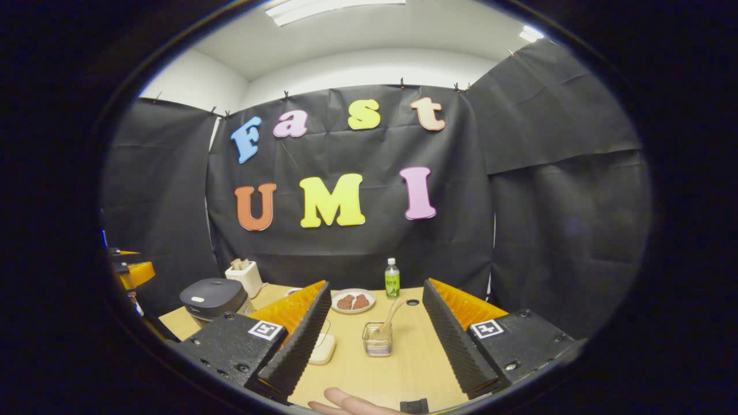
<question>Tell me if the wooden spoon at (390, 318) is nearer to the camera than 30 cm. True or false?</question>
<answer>false</answer>
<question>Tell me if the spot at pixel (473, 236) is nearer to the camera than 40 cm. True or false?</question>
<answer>false</answer>
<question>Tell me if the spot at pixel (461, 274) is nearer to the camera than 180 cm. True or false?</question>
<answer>true</answer>
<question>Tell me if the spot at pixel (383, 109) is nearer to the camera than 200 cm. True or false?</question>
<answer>true</answer>
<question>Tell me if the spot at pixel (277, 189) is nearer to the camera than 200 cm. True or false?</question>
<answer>true</answer>
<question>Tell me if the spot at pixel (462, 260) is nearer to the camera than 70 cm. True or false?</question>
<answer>false</answer>
